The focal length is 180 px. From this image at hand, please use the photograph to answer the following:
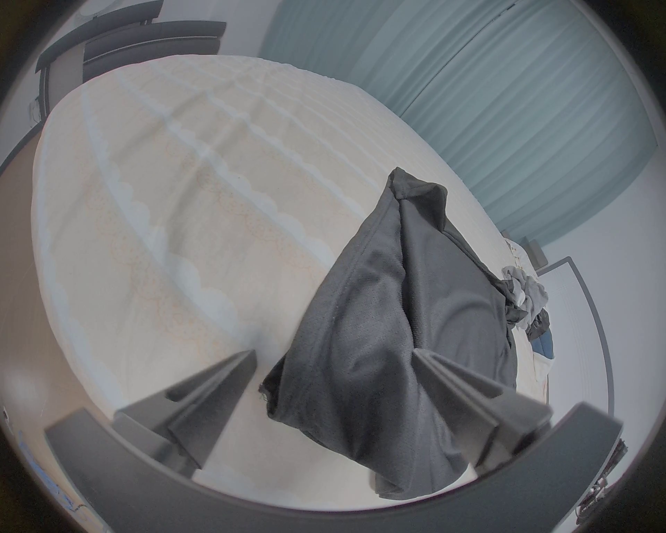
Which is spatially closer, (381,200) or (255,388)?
(255,388)

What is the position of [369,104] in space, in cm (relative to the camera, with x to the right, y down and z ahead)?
(16.2, -69.5, 59.9)

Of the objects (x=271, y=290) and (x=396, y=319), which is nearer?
(x=271, y=290)

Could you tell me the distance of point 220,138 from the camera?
0.132m

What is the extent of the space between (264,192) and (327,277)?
0.273 feet

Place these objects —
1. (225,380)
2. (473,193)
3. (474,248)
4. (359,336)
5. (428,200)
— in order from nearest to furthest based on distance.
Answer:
(225,380) → (359,336) → (428,200) → (474,248) → (473,193)

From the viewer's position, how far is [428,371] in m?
0.075

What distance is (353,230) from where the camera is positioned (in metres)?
0.158

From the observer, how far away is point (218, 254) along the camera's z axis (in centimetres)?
9.6

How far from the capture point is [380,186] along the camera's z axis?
0.739 ft

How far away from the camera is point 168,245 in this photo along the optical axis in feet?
0.269

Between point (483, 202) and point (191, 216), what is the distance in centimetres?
177.4

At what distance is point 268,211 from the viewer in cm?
12.6

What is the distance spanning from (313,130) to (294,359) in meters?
0.271

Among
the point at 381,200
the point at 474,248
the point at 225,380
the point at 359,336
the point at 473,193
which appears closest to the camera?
the point at 225,380

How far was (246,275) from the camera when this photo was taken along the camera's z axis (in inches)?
3.90

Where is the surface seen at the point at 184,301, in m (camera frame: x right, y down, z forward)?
(-0.078, 0.018, 0.077)

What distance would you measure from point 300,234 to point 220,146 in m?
0.116

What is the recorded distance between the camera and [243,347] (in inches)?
3.23

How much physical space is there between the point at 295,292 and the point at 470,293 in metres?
0.271

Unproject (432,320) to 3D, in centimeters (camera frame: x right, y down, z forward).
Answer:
(9.9, 5.3, 15.9)

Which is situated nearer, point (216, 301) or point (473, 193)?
point (216, 301)

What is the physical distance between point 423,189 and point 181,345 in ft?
0.944
